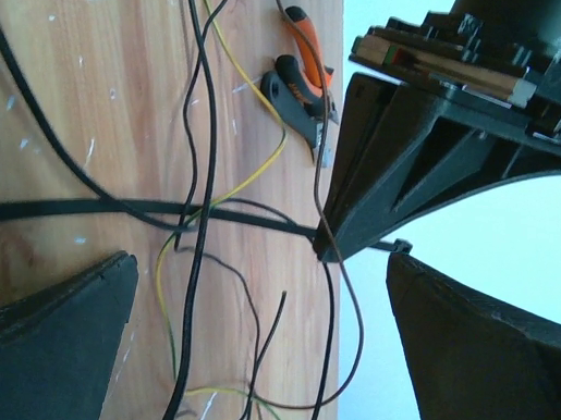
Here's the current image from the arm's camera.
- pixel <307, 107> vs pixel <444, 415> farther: pixel <307, 107>
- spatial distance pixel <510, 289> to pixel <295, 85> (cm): 45.7
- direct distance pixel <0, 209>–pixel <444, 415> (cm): 12.2
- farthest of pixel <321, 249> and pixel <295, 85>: pixel <295, 85>
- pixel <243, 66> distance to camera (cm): 24.6
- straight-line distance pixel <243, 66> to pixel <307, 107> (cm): 10.9
